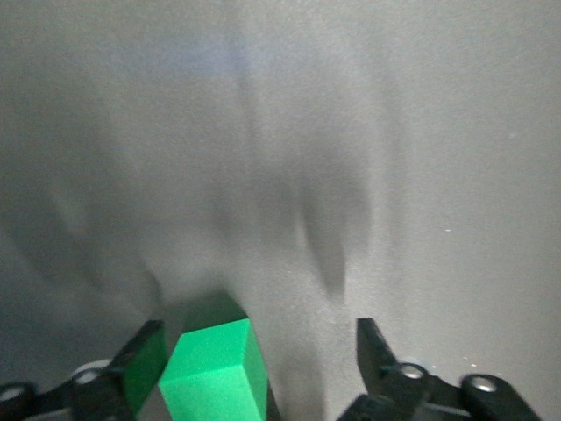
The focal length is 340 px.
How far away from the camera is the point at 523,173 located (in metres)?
0.156

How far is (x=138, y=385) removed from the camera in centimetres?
12.4

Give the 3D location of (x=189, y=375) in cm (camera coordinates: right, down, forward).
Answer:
(-3.5, 6.1, 12.7)

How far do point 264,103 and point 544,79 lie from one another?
0.121 m

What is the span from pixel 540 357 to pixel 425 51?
17.3 centimetres

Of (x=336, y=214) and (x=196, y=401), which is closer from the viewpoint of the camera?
(x=196, y=401)

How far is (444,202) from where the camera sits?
0.515ft

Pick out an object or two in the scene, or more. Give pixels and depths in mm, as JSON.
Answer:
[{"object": "green cube", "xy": [215, 373], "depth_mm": 127}]

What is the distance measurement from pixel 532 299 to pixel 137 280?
19.8 centimetres

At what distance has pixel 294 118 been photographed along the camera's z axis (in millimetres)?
142

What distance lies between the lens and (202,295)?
161 mm

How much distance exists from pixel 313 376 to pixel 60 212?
5.71 inches

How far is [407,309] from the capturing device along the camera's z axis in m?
0.170

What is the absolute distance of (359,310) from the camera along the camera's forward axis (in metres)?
0.169

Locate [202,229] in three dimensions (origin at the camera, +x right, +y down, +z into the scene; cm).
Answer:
(-3.6, 0.7, 15.2)

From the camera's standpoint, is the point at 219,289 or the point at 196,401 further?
the point at 219,289

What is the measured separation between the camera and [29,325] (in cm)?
15.9
